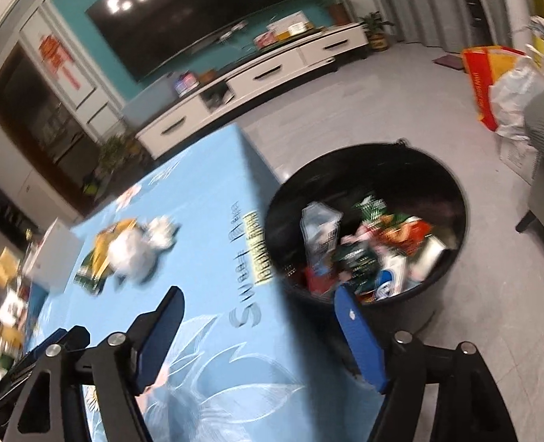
[INFO] distance from camera to point 310,35 (metres): 1.47
[INFO] point 375,94 camera distance (metres): 1.22
[INFO] camera range to point 224,21 (metres): 1.45
[INFO] d_depth(point 223,421, point 174,312) (metres): 0.06
